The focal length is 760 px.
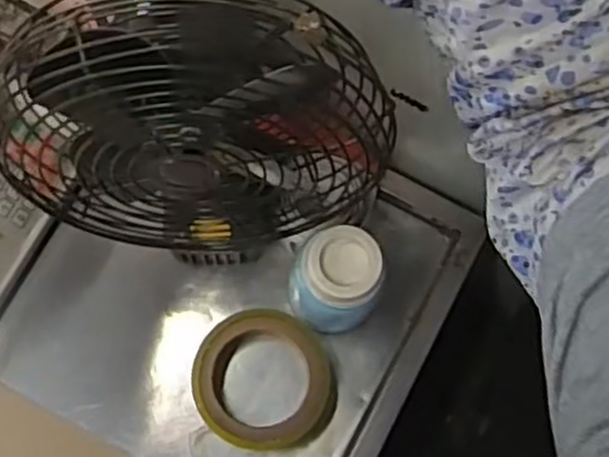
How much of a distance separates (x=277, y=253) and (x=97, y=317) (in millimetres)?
164

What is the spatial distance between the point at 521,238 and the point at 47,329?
440 millimetres

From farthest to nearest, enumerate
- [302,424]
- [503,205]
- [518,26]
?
[302,424], [503,205], [518,26]

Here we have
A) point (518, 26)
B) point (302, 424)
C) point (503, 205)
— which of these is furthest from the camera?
point (302, 424)

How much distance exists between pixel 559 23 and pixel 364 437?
0.403 metres

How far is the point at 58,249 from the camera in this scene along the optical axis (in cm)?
63.7

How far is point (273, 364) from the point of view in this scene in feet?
2.109

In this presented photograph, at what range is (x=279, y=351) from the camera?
646 millimetres

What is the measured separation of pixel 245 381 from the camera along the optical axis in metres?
0.635

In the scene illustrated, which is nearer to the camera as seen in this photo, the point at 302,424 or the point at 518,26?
the point at 518,26

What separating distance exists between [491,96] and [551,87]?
26 mm

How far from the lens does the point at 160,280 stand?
2.150ft

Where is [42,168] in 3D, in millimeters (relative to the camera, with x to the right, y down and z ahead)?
(-158, -36, 443)

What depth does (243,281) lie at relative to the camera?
0.649 meters

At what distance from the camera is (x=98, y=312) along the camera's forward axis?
63.7cm

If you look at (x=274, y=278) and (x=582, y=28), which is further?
(x=274, y=278)

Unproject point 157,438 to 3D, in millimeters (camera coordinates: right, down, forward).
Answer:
(-124, 177, 634)

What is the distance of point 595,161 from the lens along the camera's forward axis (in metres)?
0.298

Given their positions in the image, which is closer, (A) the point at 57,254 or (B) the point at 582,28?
(B) the point at 582,28

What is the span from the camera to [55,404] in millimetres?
627

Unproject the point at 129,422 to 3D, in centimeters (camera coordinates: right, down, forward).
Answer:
(-14.7, 16.2, 62.9)

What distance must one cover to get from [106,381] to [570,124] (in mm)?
457

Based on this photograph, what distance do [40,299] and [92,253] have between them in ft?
0.197
